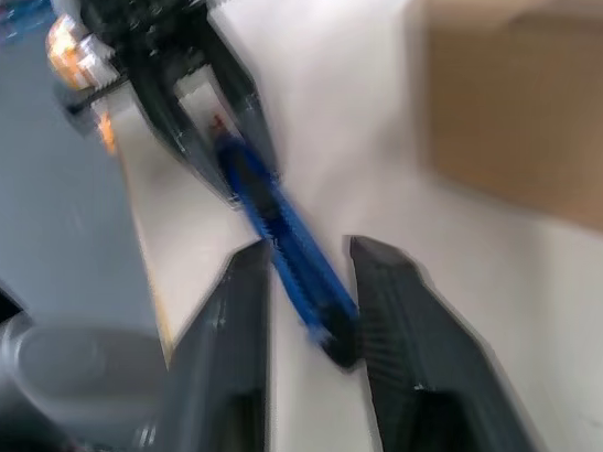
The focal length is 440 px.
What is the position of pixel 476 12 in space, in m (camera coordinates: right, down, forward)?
(0.040, -0.049, 0.099)

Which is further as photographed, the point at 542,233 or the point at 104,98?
the point at 104,98

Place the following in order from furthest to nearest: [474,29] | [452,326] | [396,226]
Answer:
[396,226], [474,29], [452,326]

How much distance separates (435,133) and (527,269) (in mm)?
46

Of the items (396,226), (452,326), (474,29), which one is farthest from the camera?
(396,226)

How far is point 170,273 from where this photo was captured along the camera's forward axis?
15.9cm

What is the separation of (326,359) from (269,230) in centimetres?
5.1

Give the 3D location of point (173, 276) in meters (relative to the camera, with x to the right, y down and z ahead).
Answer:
(-0.047, 0.018, 0.158)

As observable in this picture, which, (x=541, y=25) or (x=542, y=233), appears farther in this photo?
(x=542, y=233)

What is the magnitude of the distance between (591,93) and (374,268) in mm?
60

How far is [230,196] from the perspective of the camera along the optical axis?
0.161 meters

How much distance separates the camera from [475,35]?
0.097 meters

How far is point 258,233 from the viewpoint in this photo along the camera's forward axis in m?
0.151

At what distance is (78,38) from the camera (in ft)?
0.543

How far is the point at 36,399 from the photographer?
0.957 feet

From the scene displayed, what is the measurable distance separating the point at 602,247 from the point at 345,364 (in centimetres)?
7.7

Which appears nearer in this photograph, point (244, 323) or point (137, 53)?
point (244, 323)

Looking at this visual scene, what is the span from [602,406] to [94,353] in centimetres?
33.7

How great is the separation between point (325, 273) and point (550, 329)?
59 millimetres

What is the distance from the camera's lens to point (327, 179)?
162 mm

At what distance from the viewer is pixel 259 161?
167 mm

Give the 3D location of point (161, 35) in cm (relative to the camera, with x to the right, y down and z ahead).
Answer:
(-5.2, -7.1, 15.8)

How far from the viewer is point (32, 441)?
297 mm
